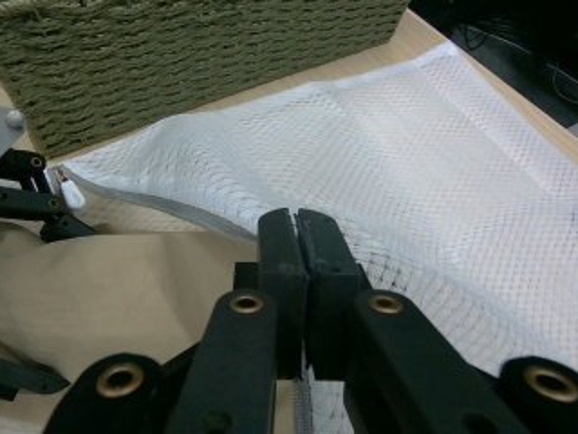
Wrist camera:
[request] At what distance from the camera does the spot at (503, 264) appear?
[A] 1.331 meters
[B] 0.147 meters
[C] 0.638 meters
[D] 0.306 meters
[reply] [D] 0.306 meters
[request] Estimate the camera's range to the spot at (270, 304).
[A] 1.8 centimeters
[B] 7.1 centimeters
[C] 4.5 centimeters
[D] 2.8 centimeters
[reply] [B] 7.1 centimeters
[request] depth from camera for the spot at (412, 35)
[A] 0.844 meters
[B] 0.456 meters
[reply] [B] 0.456 meters
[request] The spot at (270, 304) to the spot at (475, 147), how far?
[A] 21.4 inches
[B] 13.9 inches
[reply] [B] 13.9 inches
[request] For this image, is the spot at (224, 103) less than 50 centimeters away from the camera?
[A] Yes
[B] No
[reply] [A] Yes
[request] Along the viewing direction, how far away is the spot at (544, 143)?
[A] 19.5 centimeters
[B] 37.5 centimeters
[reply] [B] 37.5 centimeters
